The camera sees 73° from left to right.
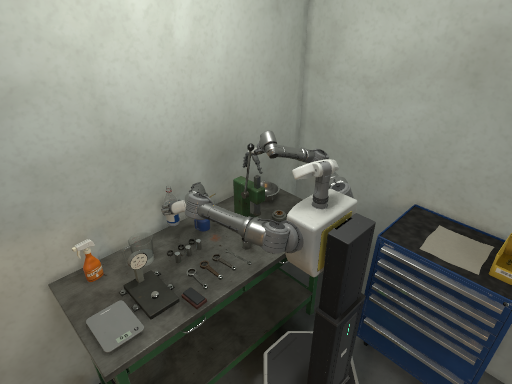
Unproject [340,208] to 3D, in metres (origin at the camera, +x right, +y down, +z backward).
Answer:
(0.350, 0.068, -1.439)

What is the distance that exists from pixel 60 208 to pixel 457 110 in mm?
2032

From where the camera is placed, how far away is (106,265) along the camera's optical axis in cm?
180.8

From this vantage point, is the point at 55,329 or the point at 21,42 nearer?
the point at 21,42

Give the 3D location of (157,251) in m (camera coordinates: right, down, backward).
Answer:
(-0.539, 0.326, -1.902)

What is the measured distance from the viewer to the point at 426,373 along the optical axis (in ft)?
6.595

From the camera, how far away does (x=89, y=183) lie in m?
1.657

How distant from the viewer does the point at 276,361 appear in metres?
2.039

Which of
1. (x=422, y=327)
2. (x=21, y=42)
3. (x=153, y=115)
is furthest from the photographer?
(x=422, y=327)

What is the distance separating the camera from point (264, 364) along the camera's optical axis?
6.652 feet

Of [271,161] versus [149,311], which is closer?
[149,311]

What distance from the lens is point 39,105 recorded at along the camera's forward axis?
139.2 centimetres

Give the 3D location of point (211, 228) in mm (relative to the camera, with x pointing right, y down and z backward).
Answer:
(-266, 218, -2080)

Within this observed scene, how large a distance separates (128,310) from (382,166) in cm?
170.8

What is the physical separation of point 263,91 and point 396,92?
801 mm

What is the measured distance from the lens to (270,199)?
2.302 m

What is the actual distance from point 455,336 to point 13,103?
2238mm

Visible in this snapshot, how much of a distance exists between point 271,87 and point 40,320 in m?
1.857

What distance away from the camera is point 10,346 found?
66.39 inches

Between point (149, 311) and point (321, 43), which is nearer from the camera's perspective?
point (149, 311)

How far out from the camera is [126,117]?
5.457ft

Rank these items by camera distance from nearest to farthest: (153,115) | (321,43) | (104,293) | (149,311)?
(149,311), (104,293), (153,115), (321,43)

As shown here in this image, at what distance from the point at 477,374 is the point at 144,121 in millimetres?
2114
